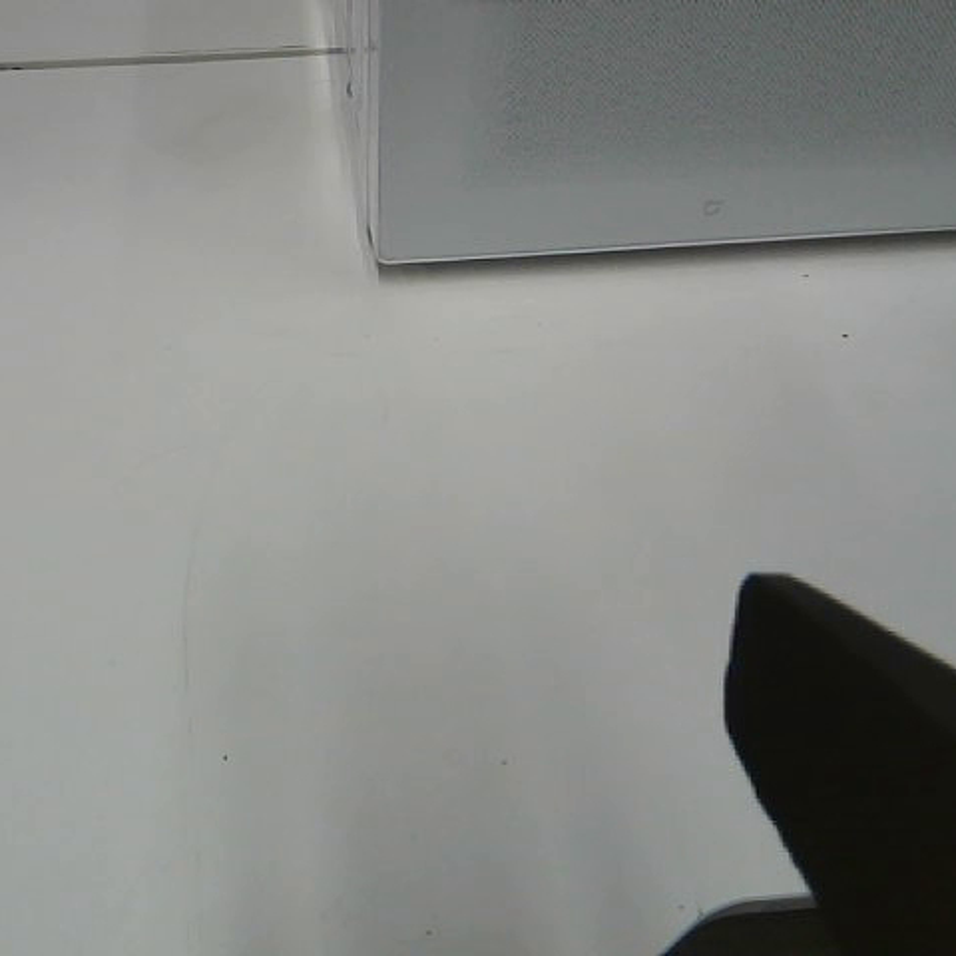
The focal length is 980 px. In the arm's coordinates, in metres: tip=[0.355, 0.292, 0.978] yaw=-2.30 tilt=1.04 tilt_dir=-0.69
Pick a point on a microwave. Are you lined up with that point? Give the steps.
Microwave: pixel (520, 128)
Where the gripper would land if it went straight down: below the picture
Gap right in the picture ≈ 0.079 m
Gap up in the picture ≈ 0.355 m
Picture right, in the arm's axes = (cos(yaw), sin(yaw)) = (cos(-2.30), sin(-2.30)) = (-0.666, -0.746)
Picture up, in the arm's axes = (-sin(yaw), cos(yaw)) = (0.746, -0.666)
Move = gap right × picture right + gap up × picture up = 0.079 × (-0.666, -0.746) + 0.355 × (0.746, -0.666) = (0.212, -0.295) m
New position = tip + move = (0.355, 0.292) + (0.212, -0.295) = (0.567, -0.003) m
Distance to move = √(0.212² + (-0.295)²) = 0.363 m
Lined up (within 0.02 m)? 0.363 ≥ 0.02, so no
